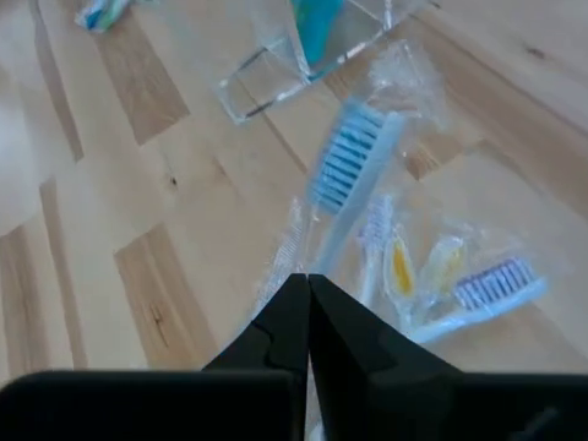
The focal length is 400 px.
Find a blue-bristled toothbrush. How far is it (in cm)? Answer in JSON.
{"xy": [505, 287], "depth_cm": 17.8}
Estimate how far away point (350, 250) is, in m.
0.208
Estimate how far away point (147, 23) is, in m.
0.367
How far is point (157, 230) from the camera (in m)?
0.255
